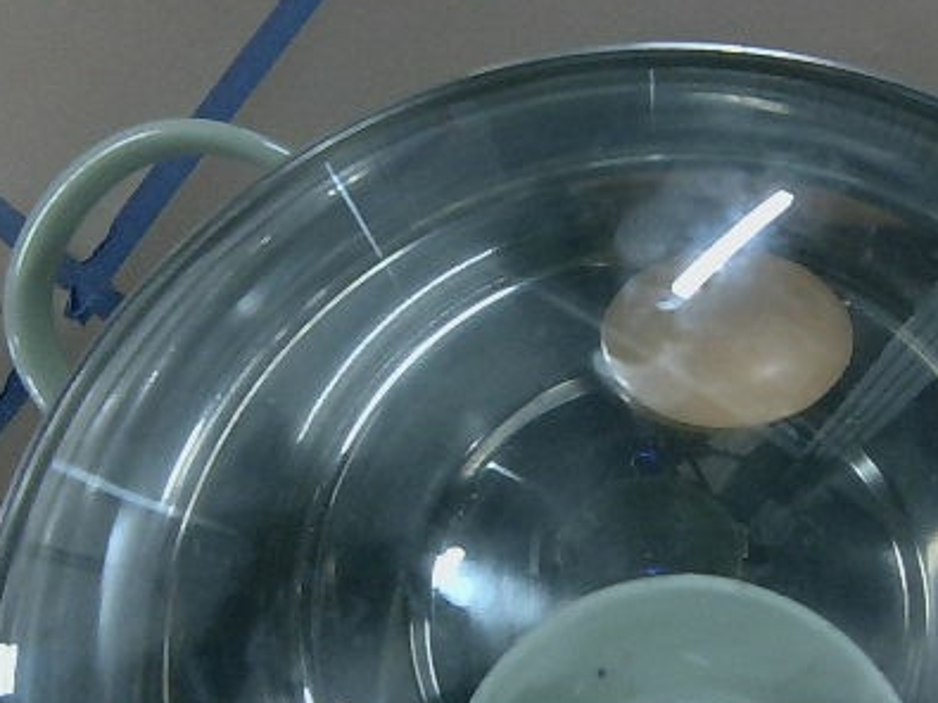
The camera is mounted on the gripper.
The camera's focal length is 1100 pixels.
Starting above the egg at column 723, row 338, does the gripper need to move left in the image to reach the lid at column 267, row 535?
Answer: yes
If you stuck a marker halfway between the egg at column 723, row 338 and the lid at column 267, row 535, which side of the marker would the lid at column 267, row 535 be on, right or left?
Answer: left
